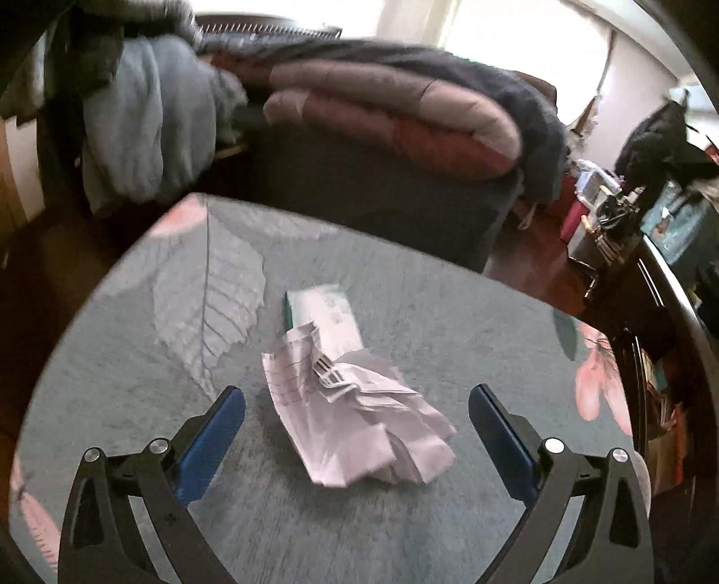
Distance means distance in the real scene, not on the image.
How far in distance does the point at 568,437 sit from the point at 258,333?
0.261 meters

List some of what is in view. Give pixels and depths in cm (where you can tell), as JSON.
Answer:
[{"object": "crumpled paper", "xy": [360, 422]}, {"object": "small box", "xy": [324, 315], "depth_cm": 17.5}]

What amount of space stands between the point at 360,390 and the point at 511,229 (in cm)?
189.2

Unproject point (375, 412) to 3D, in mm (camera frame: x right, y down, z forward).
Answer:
(9, 48, 122)

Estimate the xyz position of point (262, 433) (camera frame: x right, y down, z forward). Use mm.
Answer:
(-50, 68, 133)

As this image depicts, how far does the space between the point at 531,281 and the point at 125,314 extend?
1588 millimetres

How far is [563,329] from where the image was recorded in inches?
9.66

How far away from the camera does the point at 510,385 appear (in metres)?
0.186

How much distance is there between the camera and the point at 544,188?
0.358 m

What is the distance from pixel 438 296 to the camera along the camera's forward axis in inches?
9.03

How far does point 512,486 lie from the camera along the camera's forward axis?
0.063 metres

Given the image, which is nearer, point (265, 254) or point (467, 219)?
point (265, 254)

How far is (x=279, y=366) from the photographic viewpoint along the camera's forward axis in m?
0.127

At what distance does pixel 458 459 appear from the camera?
0.471ft

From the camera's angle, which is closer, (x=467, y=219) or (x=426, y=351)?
(x=426, y=351)

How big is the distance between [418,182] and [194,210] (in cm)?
35.6

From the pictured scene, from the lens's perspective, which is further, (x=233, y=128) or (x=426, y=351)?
(x=233, y=128)

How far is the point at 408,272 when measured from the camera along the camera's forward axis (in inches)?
9.44
